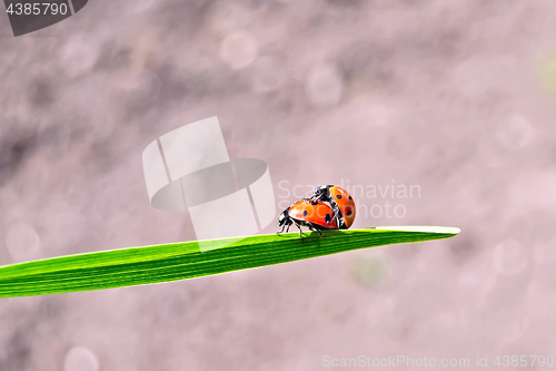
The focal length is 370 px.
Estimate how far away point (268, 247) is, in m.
0.04
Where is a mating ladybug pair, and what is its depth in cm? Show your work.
Position in the image: (320, 211)
Endpoints: (278, 221), (354, 203)
Size in the image = √((354 − 278)² + (221 − 203)²) = 78 px
Physical size ≈ 1.0 cm
Depth = focal length × physical size ÷ size in the image = 370 × 1.0 ÷ 78 = 4.7 cm
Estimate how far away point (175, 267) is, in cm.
3.5
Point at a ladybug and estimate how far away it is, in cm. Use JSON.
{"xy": [308, 216], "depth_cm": 4.6}
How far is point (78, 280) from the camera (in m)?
0.03
